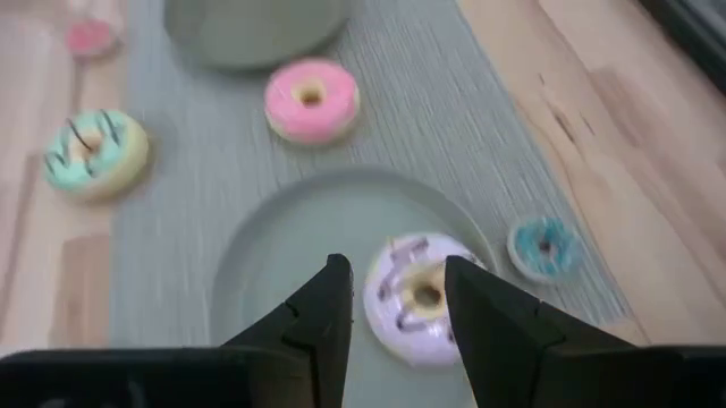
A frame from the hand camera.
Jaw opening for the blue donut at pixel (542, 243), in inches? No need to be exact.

2 in

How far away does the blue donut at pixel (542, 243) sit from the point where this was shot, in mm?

257 mm

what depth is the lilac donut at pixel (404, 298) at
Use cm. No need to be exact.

23 cm

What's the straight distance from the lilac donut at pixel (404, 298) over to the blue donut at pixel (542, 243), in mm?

109 mm

